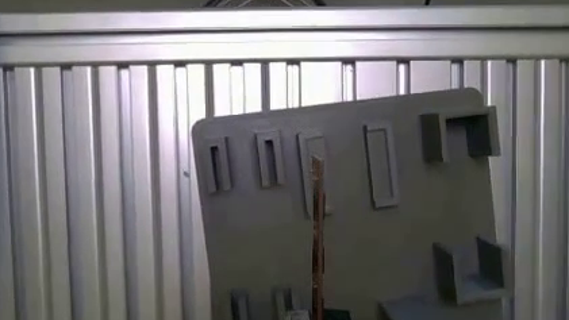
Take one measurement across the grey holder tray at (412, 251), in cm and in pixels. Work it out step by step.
Physical size ~ 20.5 cm
Edges: (208, 260), (493, 230)
Size in pixels = sqrt((493 - 208)**2 + (260 - 230)**2) = 287 px
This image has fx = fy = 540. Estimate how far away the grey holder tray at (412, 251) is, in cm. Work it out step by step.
Depth = focal length * physical size / size in pixels = 540 * 20.5 / 287 = 38.6 cm
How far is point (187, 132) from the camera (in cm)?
37.8
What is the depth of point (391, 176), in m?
0.368
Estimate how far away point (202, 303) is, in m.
0.384
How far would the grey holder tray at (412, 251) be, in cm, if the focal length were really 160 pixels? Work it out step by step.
Depth = focal length * physical size / size in pixels = 160 * 20.5 / 287 = 11.4 cm
